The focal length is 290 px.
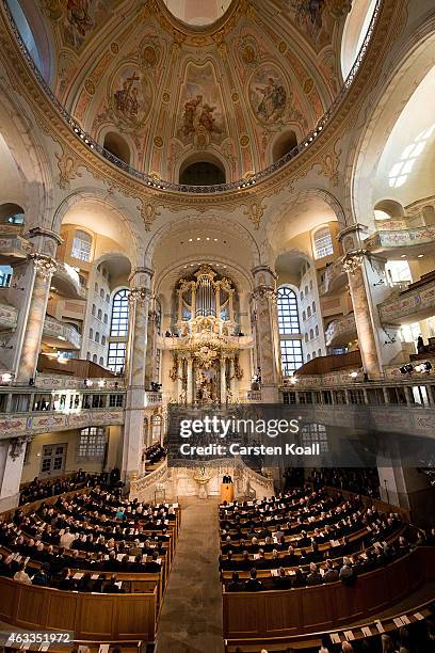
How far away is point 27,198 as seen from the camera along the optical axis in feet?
51.4

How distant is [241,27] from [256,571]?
1148 inches

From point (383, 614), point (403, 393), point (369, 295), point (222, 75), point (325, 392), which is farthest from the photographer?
point (222, 75)

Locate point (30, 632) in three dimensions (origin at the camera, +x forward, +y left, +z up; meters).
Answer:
(5.55, 3.61, -5.89)

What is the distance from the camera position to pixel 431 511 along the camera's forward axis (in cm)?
1129

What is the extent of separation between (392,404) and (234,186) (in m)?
18.2

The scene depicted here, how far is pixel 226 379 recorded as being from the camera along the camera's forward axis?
27.2 metres

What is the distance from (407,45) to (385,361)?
13183 mm

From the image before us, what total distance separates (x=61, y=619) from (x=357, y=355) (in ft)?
54.8

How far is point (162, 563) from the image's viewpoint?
7.02 m

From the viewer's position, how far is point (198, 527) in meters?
11.1

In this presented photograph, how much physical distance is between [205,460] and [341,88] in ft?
74.9

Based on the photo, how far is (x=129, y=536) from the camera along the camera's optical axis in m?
8.70

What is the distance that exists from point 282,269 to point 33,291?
68.0 ft

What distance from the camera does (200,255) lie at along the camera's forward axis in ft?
90.6

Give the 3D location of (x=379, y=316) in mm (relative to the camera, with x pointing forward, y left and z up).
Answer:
(13656, -7671, 481)

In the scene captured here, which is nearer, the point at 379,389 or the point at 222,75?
the point at 379,389

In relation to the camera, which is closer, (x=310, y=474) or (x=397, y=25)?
(x=397, y=25)

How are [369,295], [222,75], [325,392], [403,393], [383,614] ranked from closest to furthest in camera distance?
[383,614] → [403,393] → [369,295] → [325,392] → [222,75]

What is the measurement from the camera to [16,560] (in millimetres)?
6699

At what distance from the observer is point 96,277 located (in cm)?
2389

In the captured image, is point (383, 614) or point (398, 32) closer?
point (383, 614)

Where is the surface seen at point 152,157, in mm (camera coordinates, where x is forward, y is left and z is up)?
(22484, 5044, 13213)
